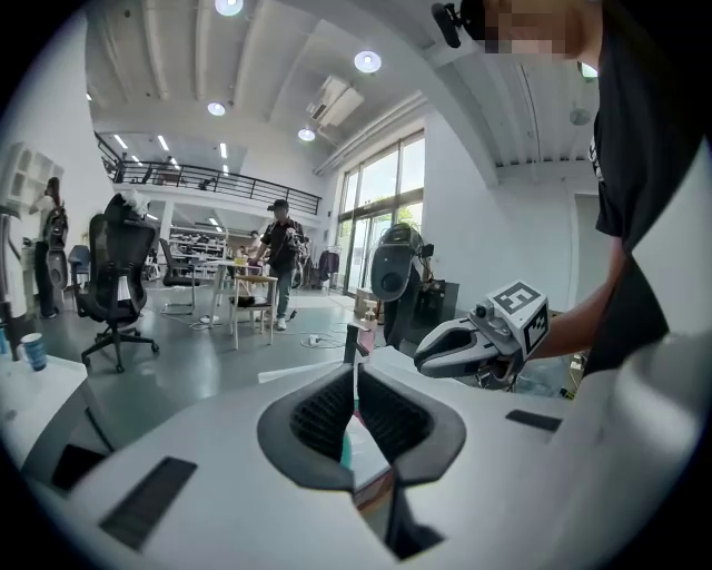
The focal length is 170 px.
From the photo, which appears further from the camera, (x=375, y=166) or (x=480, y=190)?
(x=375, y=166)

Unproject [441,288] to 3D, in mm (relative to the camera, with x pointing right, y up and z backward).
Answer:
(1068, -68, -1984)

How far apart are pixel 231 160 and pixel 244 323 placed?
20.832 feet

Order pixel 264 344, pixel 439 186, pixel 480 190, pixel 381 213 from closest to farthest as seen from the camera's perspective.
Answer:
pixel 264 344 → pixel 480 190 → pixel 439 186 → pixel 381 213

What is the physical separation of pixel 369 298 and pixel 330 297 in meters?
1.62

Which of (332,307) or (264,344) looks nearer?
(264,344)

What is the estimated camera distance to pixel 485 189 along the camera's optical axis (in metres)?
2.07

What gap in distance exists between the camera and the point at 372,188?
4740 millimetres

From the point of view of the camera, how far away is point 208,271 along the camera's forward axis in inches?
204.50

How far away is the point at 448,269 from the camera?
263.7 cm

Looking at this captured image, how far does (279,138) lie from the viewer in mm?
4921

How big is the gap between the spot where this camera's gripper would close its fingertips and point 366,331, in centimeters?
53.0

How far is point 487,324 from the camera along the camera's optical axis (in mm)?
209

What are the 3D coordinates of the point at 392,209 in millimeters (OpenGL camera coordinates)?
(910, 1867, -4009)

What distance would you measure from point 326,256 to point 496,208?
15.041ft

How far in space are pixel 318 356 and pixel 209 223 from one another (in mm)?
7772

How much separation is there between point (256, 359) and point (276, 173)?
6619mm

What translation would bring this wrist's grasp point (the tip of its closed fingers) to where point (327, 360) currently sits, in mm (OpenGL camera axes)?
(-280, -678, -1399)

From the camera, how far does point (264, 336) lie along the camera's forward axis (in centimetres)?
172.7

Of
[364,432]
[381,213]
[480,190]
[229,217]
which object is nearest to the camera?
[364,432]

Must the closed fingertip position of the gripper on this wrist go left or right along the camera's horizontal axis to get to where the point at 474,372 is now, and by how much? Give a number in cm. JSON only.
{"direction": "right", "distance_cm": 15.3}

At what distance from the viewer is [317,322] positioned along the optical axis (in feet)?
8.31

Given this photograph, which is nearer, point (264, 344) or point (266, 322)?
point (264, 344)

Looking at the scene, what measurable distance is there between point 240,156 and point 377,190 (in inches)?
202.18

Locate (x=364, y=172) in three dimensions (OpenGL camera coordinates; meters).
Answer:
(0.277, 3.789, -5.098)

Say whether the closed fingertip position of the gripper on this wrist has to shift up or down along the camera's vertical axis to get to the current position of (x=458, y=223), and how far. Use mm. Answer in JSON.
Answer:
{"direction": "up", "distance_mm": 1065}

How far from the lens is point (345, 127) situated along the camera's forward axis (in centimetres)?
452.2
